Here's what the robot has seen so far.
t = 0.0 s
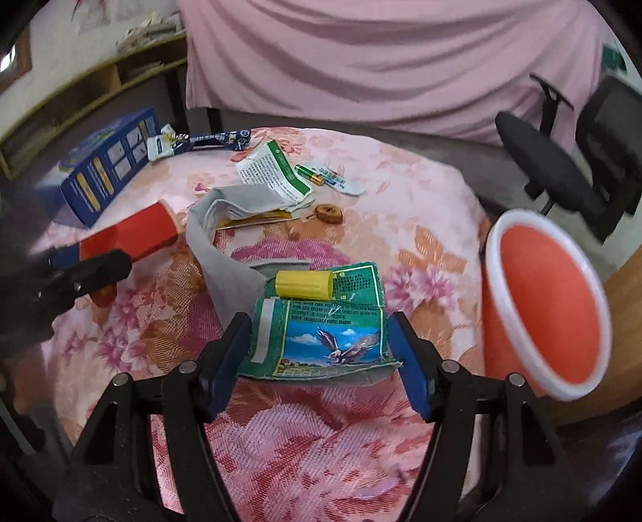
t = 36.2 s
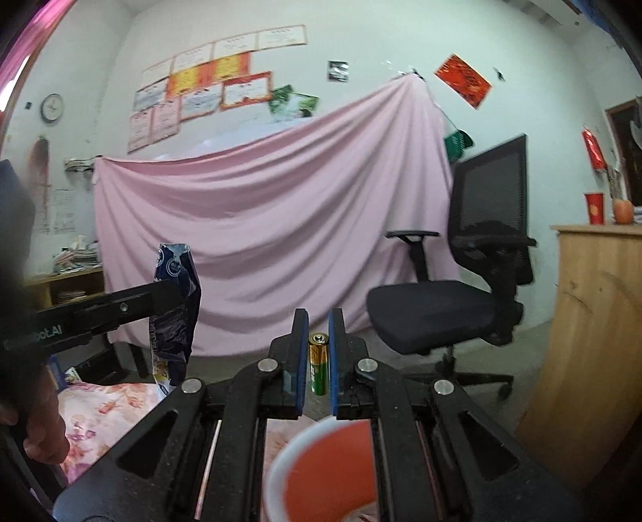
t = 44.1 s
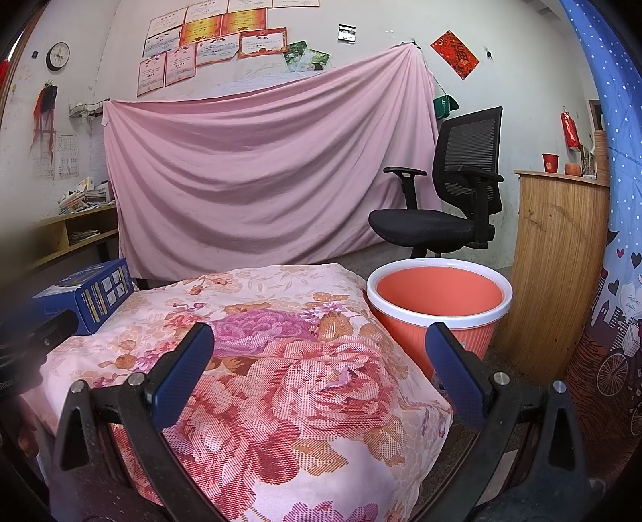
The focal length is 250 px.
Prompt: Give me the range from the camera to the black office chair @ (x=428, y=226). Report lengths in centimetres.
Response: 74.5

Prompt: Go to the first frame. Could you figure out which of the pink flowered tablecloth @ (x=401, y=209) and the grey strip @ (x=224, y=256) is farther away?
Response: pink flowered tablecloth

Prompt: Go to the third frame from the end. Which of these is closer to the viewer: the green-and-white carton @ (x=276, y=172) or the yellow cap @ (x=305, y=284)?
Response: yellow cap

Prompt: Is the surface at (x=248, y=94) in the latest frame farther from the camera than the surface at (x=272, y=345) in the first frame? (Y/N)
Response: Y

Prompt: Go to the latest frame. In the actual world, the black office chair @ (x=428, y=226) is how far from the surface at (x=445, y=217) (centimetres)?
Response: 24.7

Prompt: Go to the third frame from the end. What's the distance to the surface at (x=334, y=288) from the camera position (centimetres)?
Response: 12.4

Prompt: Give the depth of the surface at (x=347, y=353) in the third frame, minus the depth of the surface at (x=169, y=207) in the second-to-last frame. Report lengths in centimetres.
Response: -79.6

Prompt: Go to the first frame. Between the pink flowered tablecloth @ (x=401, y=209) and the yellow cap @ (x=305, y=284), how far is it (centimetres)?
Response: 16.3

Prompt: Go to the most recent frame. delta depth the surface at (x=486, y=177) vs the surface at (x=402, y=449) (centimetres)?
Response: 49.2

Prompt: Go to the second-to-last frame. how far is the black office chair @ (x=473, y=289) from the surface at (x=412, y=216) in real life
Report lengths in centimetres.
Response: 41.7

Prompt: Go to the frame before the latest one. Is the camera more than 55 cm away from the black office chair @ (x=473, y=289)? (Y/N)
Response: Y

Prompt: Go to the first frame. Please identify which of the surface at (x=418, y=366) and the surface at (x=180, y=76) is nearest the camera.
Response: surface at (x=418, y=366)

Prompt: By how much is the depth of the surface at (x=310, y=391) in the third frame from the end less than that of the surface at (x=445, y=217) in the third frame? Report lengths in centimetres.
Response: 79.1

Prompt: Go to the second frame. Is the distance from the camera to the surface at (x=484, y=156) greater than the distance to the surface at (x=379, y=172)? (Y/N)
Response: N

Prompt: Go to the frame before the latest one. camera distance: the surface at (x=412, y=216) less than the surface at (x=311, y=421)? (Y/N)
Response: N

